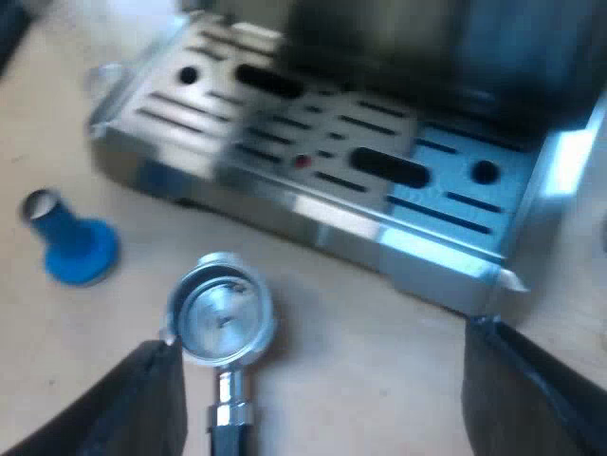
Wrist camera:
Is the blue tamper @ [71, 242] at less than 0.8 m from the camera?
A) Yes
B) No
A
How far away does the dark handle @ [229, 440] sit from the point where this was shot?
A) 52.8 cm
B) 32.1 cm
B
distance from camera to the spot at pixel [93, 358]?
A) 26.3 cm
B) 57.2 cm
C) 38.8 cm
C
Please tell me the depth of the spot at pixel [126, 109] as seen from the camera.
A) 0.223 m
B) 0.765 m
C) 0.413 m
C
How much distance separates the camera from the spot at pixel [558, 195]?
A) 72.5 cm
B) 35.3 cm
B
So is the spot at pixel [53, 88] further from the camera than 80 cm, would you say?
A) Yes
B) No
B
